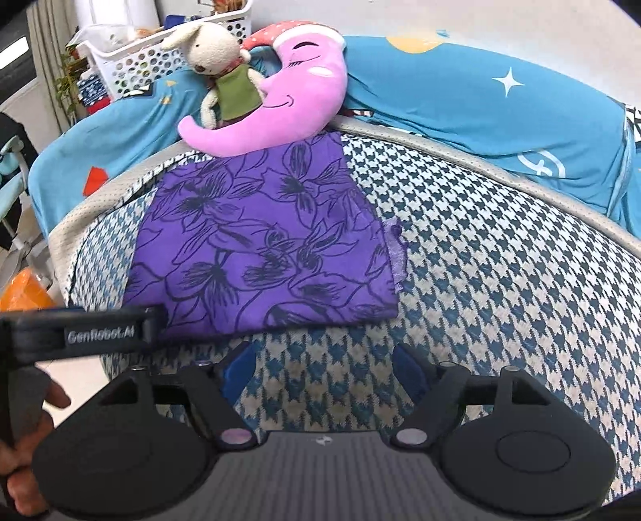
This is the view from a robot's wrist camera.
What is the distance between the camera and the spot at pixel (x=555, y=118)? Reply in plain English. 0.27 metres, roughly.
Distance from camera: which is greater, the spot at pixel (x=536, y=331) or the spot at pixel (x=490, y=54)? Reply in plain English. The spot at pixel (x=490, y=54), by depth.
From this vantage point, how far off is the spot at pixel (x=212, y=301)? Reply in plain English. Depth: 0.22 metres.
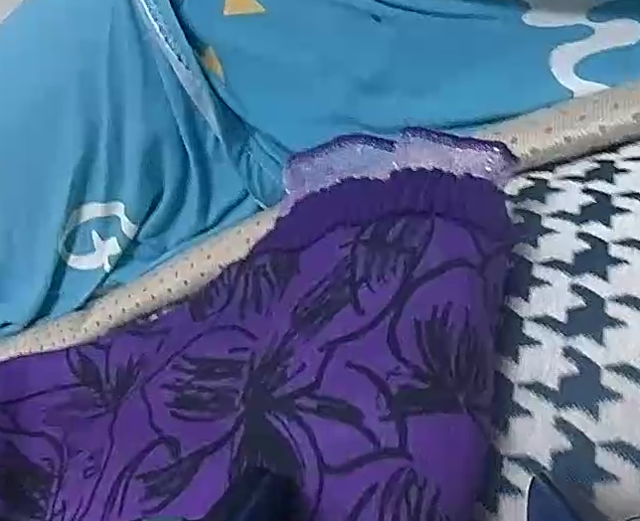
What is the distance between the camera and the spot at pixel (x=315, y=36)? Reply in plain English. 0.30 metres, roughly.
Distance from camera: which is greater, the spot at pixel (x=3, y=130) or the spot at pixel (x=590, y=134)? Reply in plain English. The spot at pixel (x=3, y=130), by depth.
From this vantage point, how far off is the spot at pixel (x=240, y=8)? Reply in plain English. Depth: 0.31 metres.
